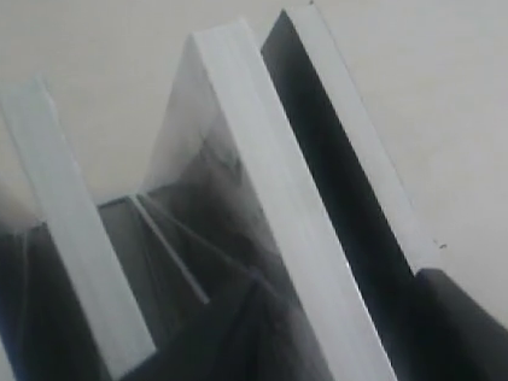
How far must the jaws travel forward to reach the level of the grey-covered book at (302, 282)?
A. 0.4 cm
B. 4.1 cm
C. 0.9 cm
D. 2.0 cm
B.
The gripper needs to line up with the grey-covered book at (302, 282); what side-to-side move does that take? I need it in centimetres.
1.1 cm left.
